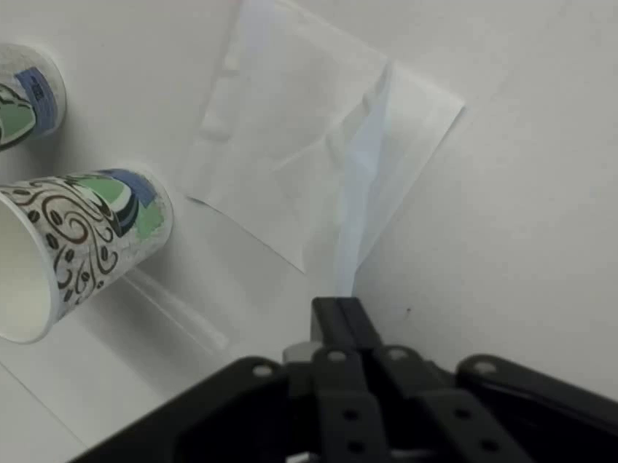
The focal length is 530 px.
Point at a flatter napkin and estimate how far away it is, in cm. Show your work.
Location: (318, 113)
Edges: (247, 230), (360, 42)
Span in the image = sqrt((360 - 247)^2 + (230 - 42)^2) = 219 px
True span: about 12.4 cm
Distance from the camera = focal length * true span / span in the image = 530 * 12.4 / 219 = 30.0 cm
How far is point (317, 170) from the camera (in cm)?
29.4
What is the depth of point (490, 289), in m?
0.270
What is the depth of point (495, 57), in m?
0.233
